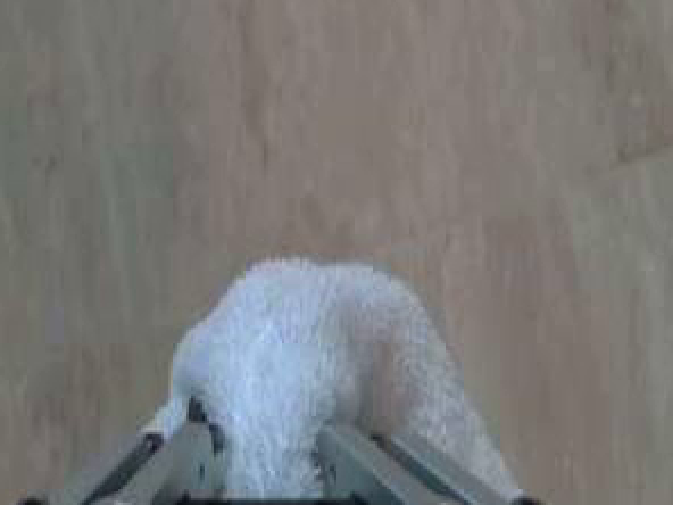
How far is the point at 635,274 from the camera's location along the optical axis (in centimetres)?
47.0

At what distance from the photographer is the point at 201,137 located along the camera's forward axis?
16.11 inches

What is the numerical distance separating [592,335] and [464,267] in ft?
0.27

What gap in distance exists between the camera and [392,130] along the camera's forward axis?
0.43m

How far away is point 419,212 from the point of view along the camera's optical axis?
0.44 m

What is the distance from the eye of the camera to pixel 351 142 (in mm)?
428

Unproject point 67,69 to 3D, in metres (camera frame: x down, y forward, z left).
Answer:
(-0.077, 0.393, 0.150)

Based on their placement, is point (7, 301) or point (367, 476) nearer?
point (367, 476)

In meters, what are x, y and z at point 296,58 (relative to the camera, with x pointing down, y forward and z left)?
(-0.083, 0.418, 0.024)

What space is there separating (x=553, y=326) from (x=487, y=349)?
0.04 meters

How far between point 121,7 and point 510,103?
22.6cm

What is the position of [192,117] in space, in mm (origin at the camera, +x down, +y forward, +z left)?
(-57, 407, 82)

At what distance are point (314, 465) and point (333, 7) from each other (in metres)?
0.28

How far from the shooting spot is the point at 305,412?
0.594 feet

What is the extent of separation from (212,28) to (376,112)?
10.0cm

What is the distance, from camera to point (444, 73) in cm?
43.8

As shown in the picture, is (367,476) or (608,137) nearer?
(367,476)

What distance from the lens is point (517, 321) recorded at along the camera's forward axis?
1.489 feet

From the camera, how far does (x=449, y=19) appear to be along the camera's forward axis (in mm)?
437

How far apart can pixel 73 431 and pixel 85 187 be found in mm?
102
